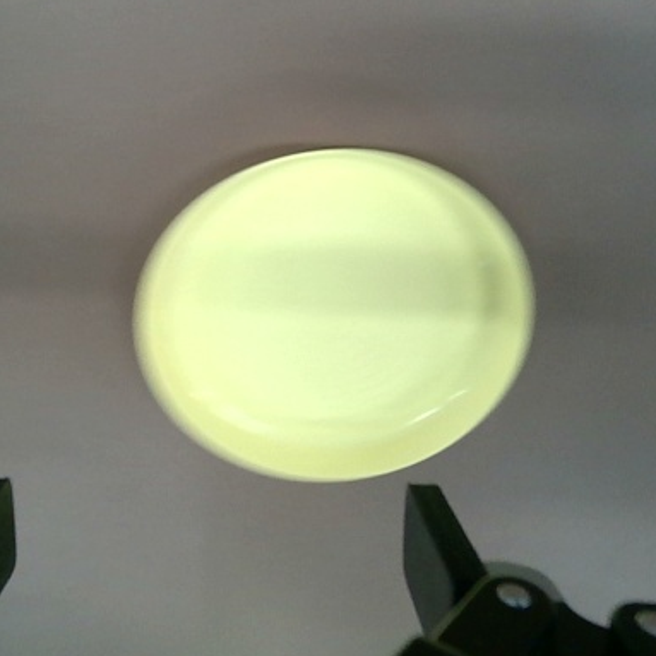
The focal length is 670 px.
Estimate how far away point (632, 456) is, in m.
0.357
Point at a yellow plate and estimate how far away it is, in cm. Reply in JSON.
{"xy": [334, 305], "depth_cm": 32.2}
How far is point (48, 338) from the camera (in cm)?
33.9
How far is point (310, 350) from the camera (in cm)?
33.3
